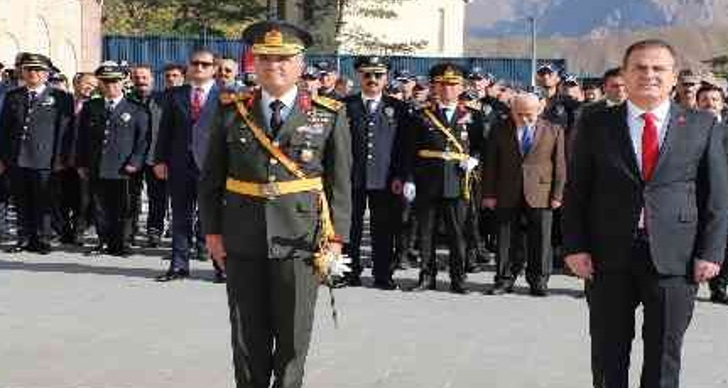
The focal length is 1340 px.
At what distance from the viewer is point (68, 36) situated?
104 feet

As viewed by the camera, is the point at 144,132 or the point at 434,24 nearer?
the point at 144,132

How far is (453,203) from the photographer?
467 inches

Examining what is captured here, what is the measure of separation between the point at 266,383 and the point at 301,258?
2.10 ft

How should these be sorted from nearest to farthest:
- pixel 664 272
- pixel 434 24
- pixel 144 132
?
pixel 664 272 → pixel 144 132 → pixel 434 24

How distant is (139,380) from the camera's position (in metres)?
7.58

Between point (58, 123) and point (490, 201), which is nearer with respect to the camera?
point (490, 201)

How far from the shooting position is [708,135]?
239 inches

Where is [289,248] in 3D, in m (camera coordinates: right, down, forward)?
(-0.35, 0.26, 6.38)

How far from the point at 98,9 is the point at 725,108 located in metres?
23.1

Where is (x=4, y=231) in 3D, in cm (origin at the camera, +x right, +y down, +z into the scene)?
(-409, 43, 1536)

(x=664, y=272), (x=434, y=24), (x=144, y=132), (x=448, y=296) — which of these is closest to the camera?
(x=664, y=272)

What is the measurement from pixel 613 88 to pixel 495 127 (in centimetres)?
129

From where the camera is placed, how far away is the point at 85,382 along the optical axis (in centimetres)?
751

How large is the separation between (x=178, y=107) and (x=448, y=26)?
59743 millimetres

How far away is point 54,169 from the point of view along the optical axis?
14.3m

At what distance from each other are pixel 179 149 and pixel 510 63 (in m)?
29.5

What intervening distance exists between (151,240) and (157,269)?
205 cm

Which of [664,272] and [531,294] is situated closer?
[664,272]

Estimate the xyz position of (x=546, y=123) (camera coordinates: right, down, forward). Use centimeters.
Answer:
(166, -64, 1211)

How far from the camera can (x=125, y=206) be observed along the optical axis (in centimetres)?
1419

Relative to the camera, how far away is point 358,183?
1227cm

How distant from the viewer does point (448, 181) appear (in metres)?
11.8
